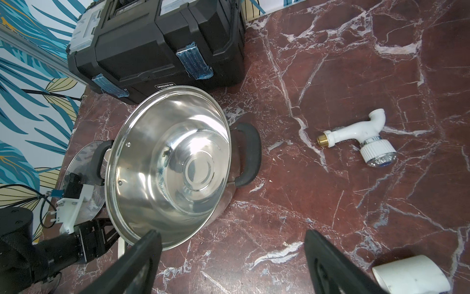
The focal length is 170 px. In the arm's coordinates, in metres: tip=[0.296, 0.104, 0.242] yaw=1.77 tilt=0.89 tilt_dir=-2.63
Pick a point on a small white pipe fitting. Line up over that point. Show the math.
Small white pipe fitting: pixel (377, 150)
Going straight down, the gripper lands at: (276, 221)
Error right in the picture: about 0.158 m
Error up in the picture: about 0.094 m
Picture right, in the arm's axes = (cos(yaw), sin(yaw)) = (cos(1.77), sin(1.77)) = (-0.198, 0.980)
Picture up, in the arm's axes = (-sin(yaw), cos(yaw)) = (-0.980, -0.198)
Move = error right * picture right + error up * picture up = 0.158 * (-0.198, 0.980) + 0.094 * (-0.980, -0.198) = (-0.123, 0.136) m
Target = tip + move = (0.296, 0.104) + (-0.123, 0.136) = (0.173, 0.240) m
Length of the move = sqrt((-0.123)^2 + 0.136^2) = 0.183 m
Already lined up (within 0.02 m)? 0.183 >= 0.02, so no
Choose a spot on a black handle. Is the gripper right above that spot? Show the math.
Black handle: pixel (245, 128)
Going straight down, the gripper lands at: (276, 221)
Error right in the picture: about -0.018 m
Error up in the picture: about 0.117 m
Picture right, in the arm's axes = (cos(yaw), sin(yaw)) = (cos(1.77), sin(1.77)) = (-0.198, 0.980)
Picture up, in the arm's axes = (-sin(yaw), cos(yaw)) = (-0.980, -0.198)
Move = error right * picture right + error up * picture up = -0.018 * (-0.198, 0.980) + 0.117 * (-0.980, -0.198) = (-0.111, -0.041) m
Target = tip + move = (0.296, 0.104) + (-0.111, -0.041) = (0.185, 0.063) m
Length of the move = sqrt((-0.111)^2 + (-0.041)^2) = 0.118 m
Lined up (within 0.02 m)? 0.118 >= 0.02, so no
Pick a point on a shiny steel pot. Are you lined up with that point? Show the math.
Shiny steel pot: pixel (173, 179)
Going straight down, the gripper lands at: (276, 221)
Error right in the picture: about -0.236 m
Error up in the picture: about 0.083 m
Picture right, in the arm's axes = (cos(yaw), sin(yaw)) = (cos(1.77), sin(1.77)) = (-0.198, 0.980)
Picture up, in the arm's axes = (-sin(yaw), cos(yaw)) = (-0.980, -0.198)
Move = error right * picture right + error up * picture up = -0.236 * (-0.198, 0.980) + 0.083 * (-0.980, -0.198) = (-0.035, -0.248) m
Target = tip + move = (0.296, 0.104) + (-0.035, -0.248) = (0.261, -0.144) m
Length of the move = sqrt((-0.035)^2 + (-0.248)^2) = 0.250 m
Lined up (within 0.02 m)? 0.250 >= 0.02, so no
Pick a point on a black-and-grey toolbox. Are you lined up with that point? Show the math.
Black-and-grey toolbox: pixel (142, 46)
Going straight down, the gripper lands at: (276, 221)
Error right in the picture: about -0.201 m
Error up in the picture: about 0.284 m
Picture right, in the arm's axes = (cos(yaw), sin(yaw)) = (cos(1.77), sin(1.77)) = (-0.198, 0.980)
Picture up, in the arm's axes = (-sin(yaw), cos(yaw)) = (-0.980, -0.198)
Move = error right * picture right + error up * picture up = -0.201 * (-0.198, 0.980) + 0.284 * (-0.980, -0.198) = (-0.239, -0.253) m
Target = tip + move = (0.296, 0.104) + (-0.239, -0.253) = (0.057, -0.149) m
Length of the move = sqrt((-0.239)^2 + (-0.253)^2) = 0.348 m
Lined up (within 0.02 m)? 0.348 >= 0.02, so no
